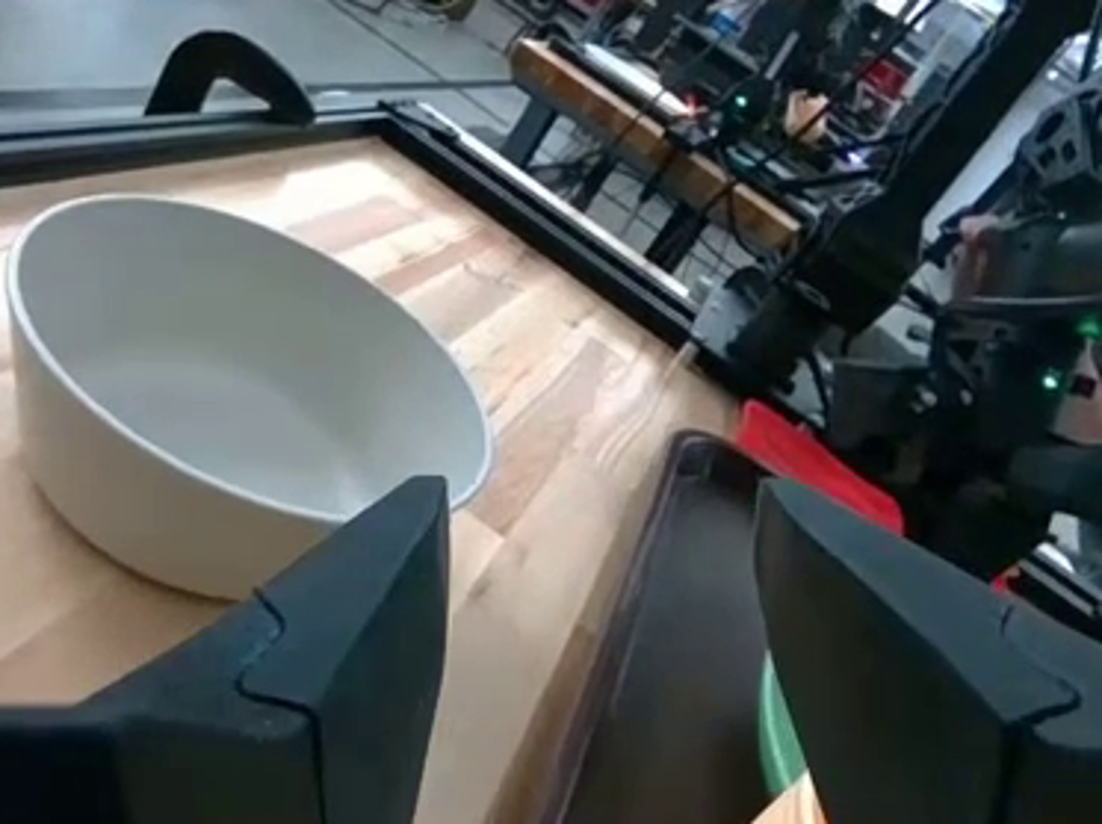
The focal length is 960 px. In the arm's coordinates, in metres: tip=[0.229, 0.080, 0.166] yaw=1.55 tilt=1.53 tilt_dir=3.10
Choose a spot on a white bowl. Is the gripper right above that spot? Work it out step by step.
White bowl: at (243, 394)
Where the gripper would land: below the image
Gap right in the image ≈ -0.060 m
Gap up in the image ≈ 0.263 m
Image right, in the arm's axes = (cos(yaw), sin(yaw)) = (cos(1.55), sin(1.55)) = (0.021, 1.000)
Image up, in the arm's axes = (-sin(yaw), cos(yaw)) = (-1.000, 0.021)
Move = gap right * image right + gap up * image up = -0.060 * (0.021, 1.000) + 0.263 * (-1.000, 0.021) = (-0.264, -0.054) m
Goal = tip + move = (0.229, 0.080) + (-0.264, -0.054) = (-0.035, 0.026) m
Length of the move = sqrt((-0.264)^2 + (-0.054)^2) = 0.269 m
Lined up (within 0.02 m)? 0.269 >= 0.02, so no
